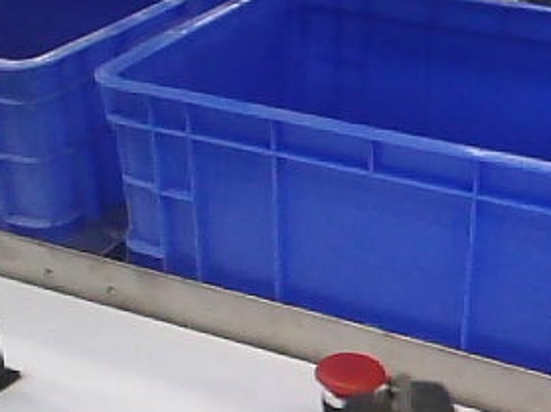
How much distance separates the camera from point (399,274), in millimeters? That's 641 millimeters.
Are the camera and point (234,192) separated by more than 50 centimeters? yep
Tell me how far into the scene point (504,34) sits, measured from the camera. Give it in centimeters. Point (504,34) sits about 84.6 centimeters away.
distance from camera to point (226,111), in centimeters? 64.1 centimeters from the camera.
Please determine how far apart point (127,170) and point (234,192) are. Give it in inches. I get 3.4 inches.
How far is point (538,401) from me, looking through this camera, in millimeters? Close to 617 millimeters.
